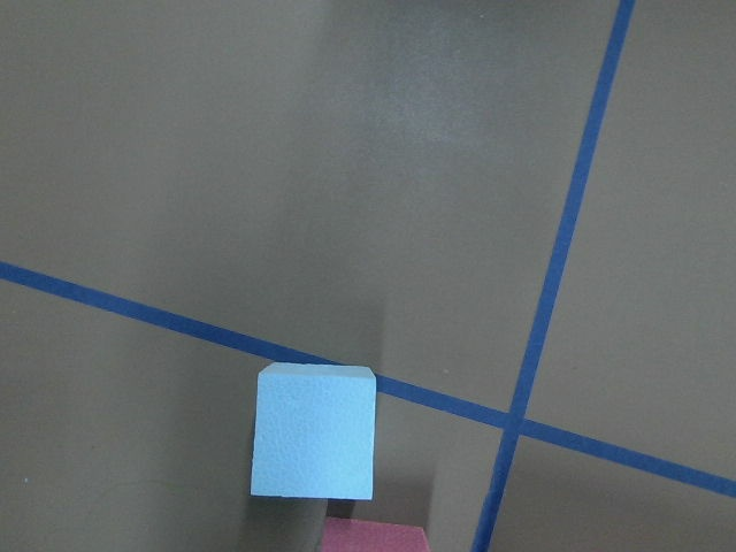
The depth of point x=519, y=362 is 0.331 meters.
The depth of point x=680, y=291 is 0.338 meters.
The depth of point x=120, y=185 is 0.326 meters.
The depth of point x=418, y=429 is 0.325 meters.
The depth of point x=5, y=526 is 0.309 meters.
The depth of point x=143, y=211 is 0.325 meters.
